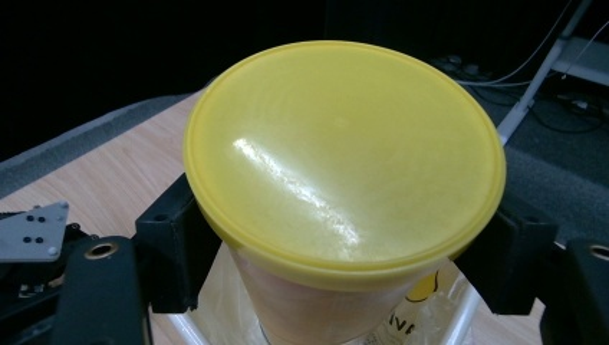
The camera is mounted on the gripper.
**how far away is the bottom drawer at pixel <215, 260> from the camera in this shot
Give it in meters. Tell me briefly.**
I don't see any bottom drawer in this image.

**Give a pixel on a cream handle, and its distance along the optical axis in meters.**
I can't spot any cream handle.

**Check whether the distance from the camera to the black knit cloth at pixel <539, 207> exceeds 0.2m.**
The camera can't see the black knit cloth from here.

